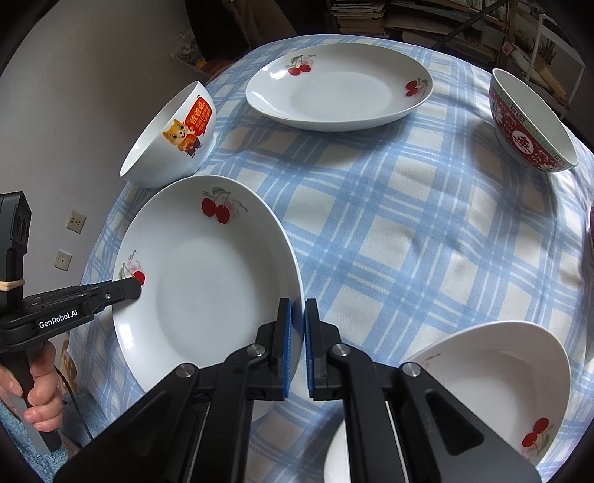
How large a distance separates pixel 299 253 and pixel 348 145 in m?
0.093

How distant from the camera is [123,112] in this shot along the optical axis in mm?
640

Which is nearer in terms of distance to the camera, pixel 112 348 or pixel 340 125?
pixel 340 125

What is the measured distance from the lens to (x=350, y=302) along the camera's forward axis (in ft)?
0.441

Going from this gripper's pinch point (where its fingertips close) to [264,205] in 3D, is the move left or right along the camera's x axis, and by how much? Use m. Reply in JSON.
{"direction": "left", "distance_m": 0.019}

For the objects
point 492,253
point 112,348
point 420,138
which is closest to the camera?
point 492,253

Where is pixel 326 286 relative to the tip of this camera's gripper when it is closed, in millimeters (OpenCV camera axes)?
(18, -12, 13)

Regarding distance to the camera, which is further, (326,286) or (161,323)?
(161,323)

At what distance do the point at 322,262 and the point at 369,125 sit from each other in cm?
10.4

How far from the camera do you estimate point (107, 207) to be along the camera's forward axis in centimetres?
79.0

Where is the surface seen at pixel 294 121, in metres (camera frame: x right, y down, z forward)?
(-0.001, -0.091, 0.150)

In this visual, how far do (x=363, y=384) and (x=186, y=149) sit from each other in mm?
215

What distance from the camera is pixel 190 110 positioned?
0.162 meters

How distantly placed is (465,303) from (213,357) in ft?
0.590

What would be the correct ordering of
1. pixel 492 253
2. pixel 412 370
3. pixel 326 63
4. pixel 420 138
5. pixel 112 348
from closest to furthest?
pixel 412 370, pixel 492 253, pixel 420 138, pixel 112 348, pixel 326 63

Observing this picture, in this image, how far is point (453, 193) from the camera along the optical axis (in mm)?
126

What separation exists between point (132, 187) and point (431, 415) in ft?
1.300

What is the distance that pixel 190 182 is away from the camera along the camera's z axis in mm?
159

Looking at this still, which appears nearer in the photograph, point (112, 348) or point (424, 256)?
point (424, 256)

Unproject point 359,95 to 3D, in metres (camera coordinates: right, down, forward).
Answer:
(0.063, -0.150, 0.186)

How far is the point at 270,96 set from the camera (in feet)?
0.677

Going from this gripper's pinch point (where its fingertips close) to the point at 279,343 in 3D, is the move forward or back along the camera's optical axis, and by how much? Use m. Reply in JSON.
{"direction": "back", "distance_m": 0.045}

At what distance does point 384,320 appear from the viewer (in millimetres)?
125

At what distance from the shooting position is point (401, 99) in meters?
0.171

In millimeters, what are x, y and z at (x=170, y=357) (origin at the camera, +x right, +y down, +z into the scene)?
(-107, 94, 158)

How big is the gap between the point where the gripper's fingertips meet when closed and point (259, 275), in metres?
0.037

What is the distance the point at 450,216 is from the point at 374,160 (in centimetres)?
6.7
